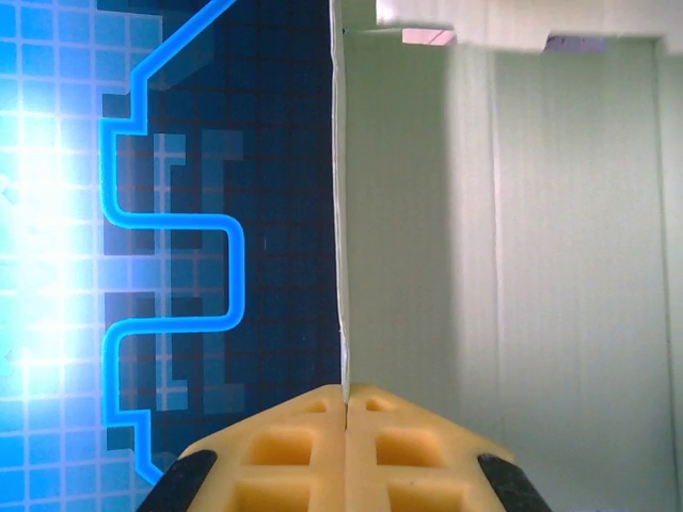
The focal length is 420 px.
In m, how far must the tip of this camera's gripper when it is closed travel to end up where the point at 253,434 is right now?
0.029

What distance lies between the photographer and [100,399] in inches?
17.86

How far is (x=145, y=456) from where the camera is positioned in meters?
0.463

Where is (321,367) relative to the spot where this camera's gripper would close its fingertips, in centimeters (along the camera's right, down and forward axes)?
(-2.5, 9.9, 40.1)

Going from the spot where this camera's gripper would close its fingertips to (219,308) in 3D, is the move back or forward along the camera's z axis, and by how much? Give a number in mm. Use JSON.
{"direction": "forward", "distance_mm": 380}

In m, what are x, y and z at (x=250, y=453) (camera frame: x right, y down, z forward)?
(-0.015, 0.032, 0.067)

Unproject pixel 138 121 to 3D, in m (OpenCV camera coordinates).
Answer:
(-0.223, -0.148, 0.453)

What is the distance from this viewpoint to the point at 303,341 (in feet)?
1.606

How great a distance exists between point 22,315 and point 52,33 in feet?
0.988

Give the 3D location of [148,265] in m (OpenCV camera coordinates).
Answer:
(-0.214, 0.011, 0.459)

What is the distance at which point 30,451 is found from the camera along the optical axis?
0.443 meters

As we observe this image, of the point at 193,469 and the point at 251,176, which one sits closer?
the point at 193,469

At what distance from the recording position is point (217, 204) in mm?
470

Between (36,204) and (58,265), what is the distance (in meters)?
0.068

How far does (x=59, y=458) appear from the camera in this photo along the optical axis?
0.448 metres

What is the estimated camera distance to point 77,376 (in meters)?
0.449

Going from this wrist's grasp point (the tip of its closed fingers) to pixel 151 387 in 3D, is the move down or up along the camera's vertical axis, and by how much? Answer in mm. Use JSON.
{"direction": "down", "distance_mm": 114}

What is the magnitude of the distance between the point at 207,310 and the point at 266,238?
10.6cm

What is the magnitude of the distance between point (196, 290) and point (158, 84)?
0.232 metres

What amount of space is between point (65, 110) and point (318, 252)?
31.3 cm

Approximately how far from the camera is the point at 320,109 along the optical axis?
1.594 feet

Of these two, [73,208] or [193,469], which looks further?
[73,208]

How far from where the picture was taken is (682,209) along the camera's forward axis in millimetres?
134

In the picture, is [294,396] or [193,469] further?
[294,396]

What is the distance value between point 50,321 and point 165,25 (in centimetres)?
34.8
